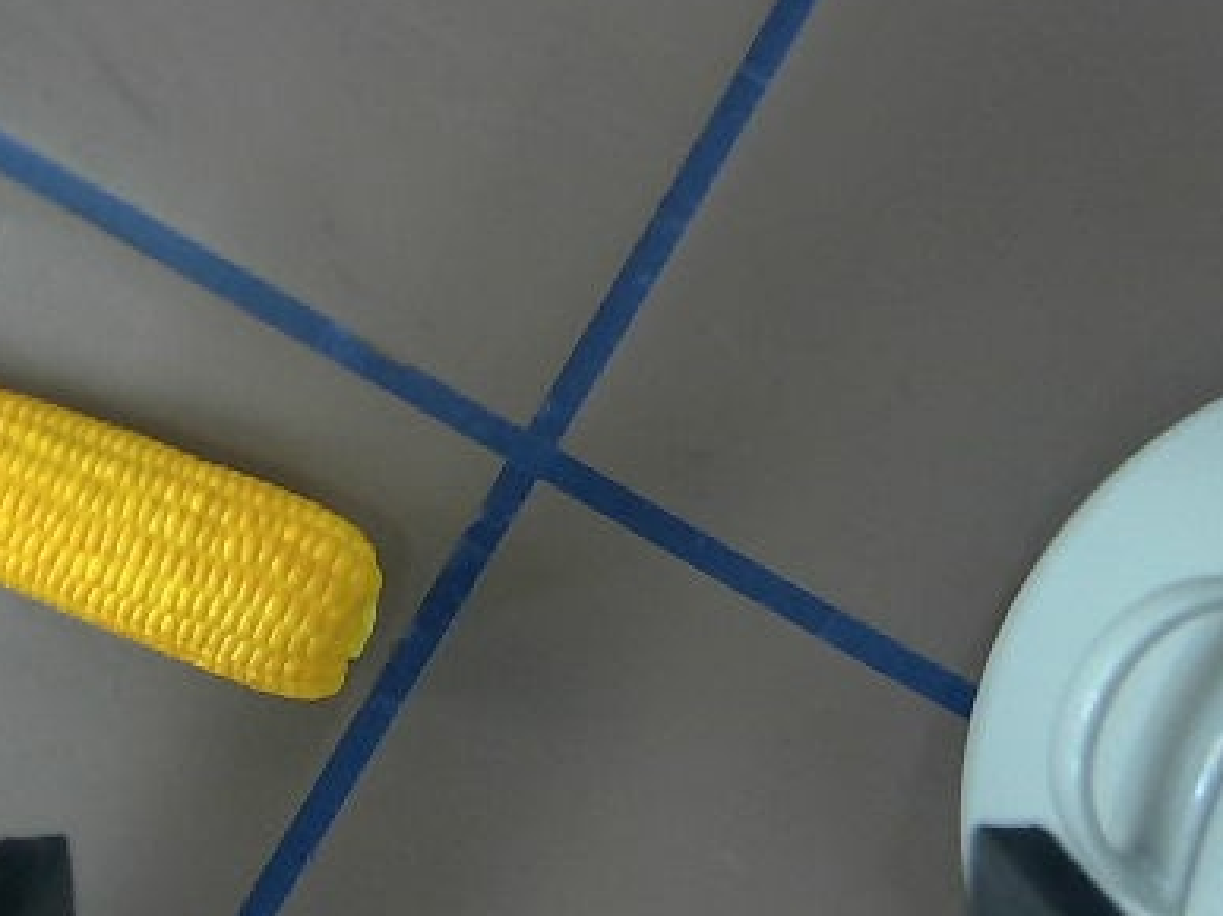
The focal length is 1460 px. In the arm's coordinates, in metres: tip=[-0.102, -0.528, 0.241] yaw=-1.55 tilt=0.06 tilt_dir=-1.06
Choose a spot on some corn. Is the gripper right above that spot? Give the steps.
Corn: pixel (191, 557)
Where the gripper would land: (392, 481)
Error right in the picture: about -0.052 m
Error up in the picture: about -0.010 m
Picture right, in the arm's axes = (cos(yaw), sin(yaw)) = (cos(-1.55), sin(-1.55)) = (0.021, -1.000)
Picture up, in the arm's axes = (-sin(yaw), cos(yaw)) = (1.000, 0.021)
Move = error right * picture right + error up * picture up = -0.052 * (0.021, -1.000) + (-0.010) * (1.000, 0.021) = (-0.011, 0.052) m
New position = tip + move = (-0.102, -0.528) + (-0.011, 0.052) = (-0.113, -0.476) m
Length of the move = sqrt((-0.011)^2 + 0.052^2) = 0.053 m
Lined up (within 0.02 m)? 0.053 >= 0.02, so no
